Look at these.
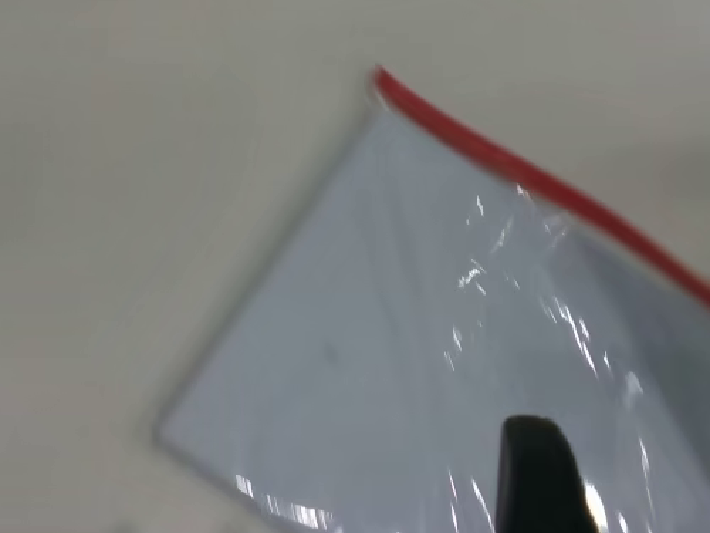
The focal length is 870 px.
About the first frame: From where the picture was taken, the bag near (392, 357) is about 43.9 cm away.
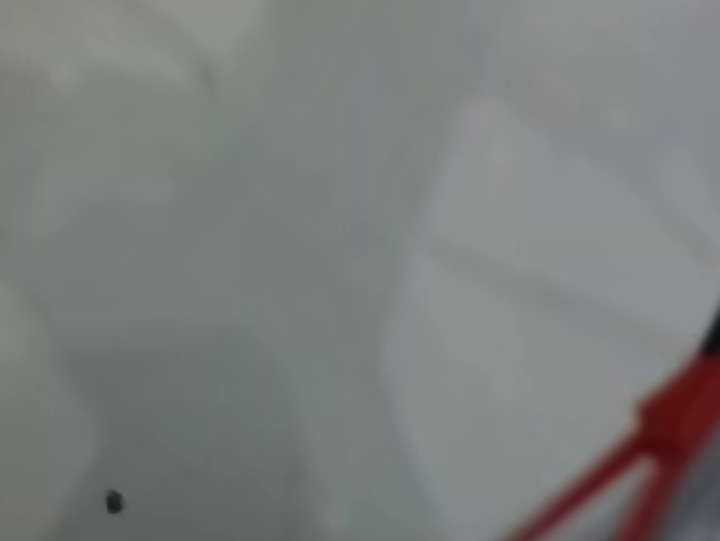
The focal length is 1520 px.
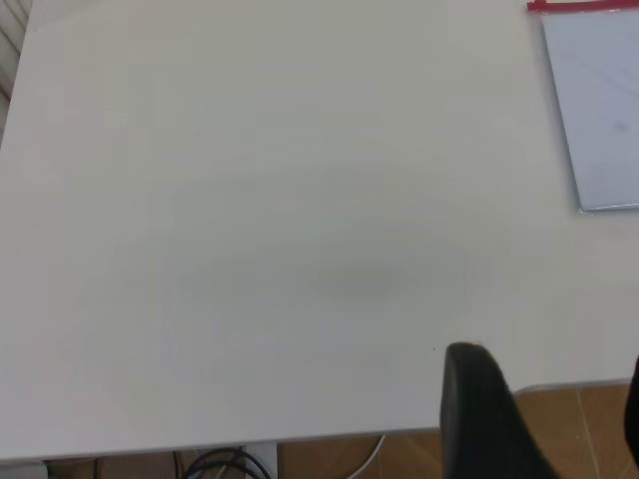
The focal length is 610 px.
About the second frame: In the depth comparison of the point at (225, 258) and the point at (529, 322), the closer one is the point at (225, 258).
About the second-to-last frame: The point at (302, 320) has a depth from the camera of 35.0 cm.
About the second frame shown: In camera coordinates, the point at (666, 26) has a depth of 47.8 cm.
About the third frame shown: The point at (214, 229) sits 53.0 cm from the camera.
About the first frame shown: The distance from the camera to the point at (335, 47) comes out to 48.3 cm.
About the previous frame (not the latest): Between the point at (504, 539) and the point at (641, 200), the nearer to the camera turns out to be the point at (504, 539).
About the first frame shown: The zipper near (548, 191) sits 48.6 cm from the camera.
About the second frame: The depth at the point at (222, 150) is 35.3 cm.
